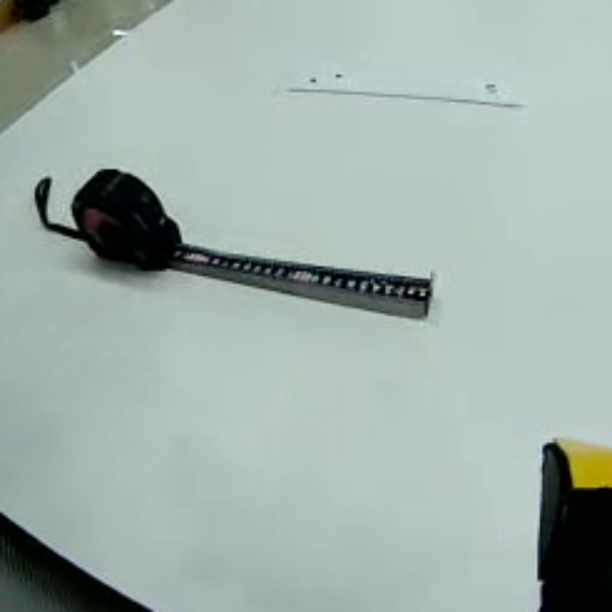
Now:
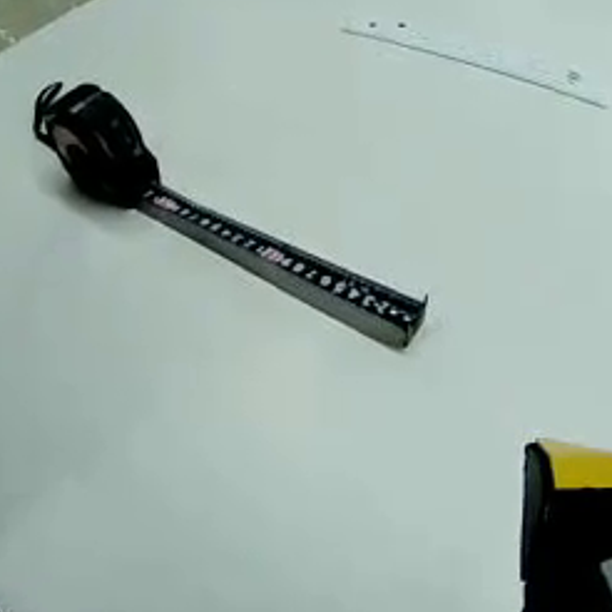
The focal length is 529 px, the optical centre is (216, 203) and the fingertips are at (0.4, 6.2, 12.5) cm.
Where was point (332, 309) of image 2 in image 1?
[362, 304]
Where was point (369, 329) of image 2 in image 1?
[396, 311]
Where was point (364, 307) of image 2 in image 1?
[387, 295]
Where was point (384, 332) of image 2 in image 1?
[408, 309]
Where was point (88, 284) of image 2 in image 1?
[144, 338]
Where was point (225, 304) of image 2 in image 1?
[271, 325]
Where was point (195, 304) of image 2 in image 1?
[246, 331]
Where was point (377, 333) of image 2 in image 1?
[403, 312]
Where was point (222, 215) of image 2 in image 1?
[248, 256]
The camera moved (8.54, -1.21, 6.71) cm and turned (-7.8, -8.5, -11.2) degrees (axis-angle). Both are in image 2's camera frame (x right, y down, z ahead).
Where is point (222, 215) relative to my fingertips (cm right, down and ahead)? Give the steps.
In image 1: (248, 256)
Lens distortion: small
Corrected for the turn = (248, 256) rotated by (7.8, 8.5, 11.2) degrees = (323, 197)
Disparity in x = 323 - 222 = 101 px
Pixels from centre = 323 - 216 = 107 px
Depth = (focal length * move right - pixels from centre * move ahead) / disparity = (529 * 8.54 - 107 * 6.71) / 101 = (4517.66 - 717.97) / 101 = 3799.69 / 101 = 37.6 cm
Right of the camera = (x - centre x) * depth / focal length = (222 - 216) * 37.6 / 529 = 0.4 cm
Down from the camera = (y - centre y) * depth / focal length = (215 - 203) * 37.6 / 529 = 0.9 cm
Offset = (right, down, depth) - fingertips = (0.4, 0.9, 37.6) - (0.4, 6.2, 12.5) = (0.0, -5.3, 25.1) cm
If I closed now, would that point be between the fingertips? no
